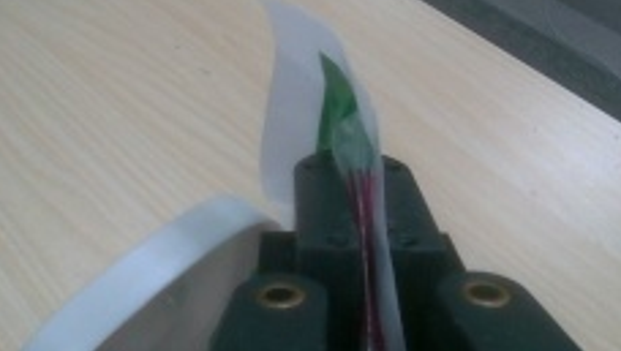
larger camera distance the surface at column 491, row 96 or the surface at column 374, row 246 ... surface at column 491, row 96
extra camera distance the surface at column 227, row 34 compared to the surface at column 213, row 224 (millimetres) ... 314
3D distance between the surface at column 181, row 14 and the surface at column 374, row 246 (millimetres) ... 404
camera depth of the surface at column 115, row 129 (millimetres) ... 369
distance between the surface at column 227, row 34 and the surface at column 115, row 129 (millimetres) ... 122
